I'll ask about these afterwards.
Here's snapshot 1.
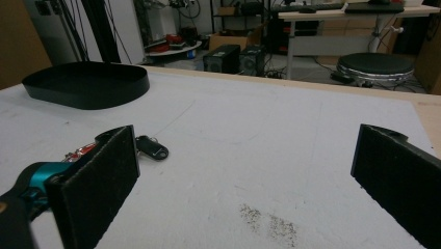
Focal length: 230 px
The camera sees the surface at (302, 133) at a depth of 11.7 inches.
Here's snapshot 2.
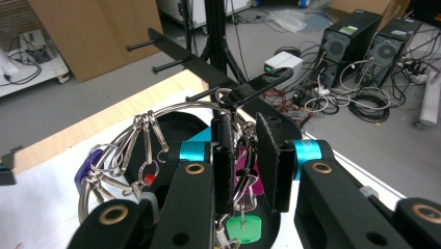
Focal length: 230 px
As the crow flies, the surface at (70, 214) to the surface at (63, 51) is 61.0 inches.
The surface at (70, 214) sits 12.9 inches from the camera.
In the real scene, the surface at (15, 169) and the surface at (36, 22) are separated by 76.2 inches, point to point.
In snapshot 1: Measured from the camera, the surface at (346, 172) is 9.3 inches away.
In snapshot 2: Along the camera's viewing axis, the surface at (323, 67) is 57.5 inches out.
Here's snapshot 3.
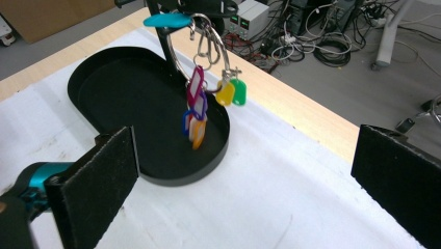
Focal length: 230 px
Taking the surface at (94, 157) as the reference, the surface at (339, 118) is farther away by 12.1 inches.
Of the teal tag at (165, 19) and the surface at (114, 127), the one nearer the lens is the teal tag at (165, 19).
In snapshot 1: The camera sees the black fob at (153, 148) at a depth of 10.7 inches.
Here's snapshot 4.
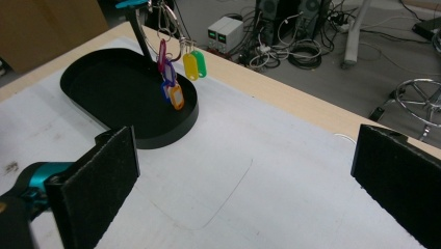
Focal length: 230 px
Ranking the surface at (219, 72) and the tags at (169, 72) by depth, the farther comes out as the surface at (219, 72).
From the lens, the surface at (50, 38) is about 62.5 inches away.
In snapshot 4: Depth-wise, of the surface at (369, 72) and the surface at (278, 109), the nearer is the surface at (278, 109).
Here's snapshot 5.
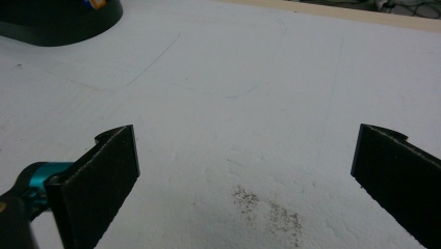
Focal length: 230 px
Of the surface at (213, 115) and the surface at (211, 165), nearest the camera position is the surface at (211, 165).
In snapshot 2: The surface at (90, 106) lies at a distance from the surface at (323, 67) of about 60.7 inches.
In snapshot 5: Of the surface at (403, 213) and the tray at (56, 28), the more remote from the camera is the tray at (56, 28).
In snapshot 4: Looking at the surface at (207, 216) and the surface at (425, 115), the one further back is the surface at (425, 115).
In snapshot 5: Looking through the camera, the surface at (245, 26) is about 12.4 inches away.
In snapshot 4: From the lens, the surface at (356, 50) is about 56.7 inches away.
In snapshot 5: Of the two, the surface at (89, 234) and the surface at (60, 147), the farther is the surface at (60, 147).
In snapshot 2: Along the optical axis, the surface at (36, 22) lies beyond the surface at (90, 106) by 10.6 inches.
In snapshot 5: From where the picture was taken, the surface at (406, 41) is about 10.7 inches away.
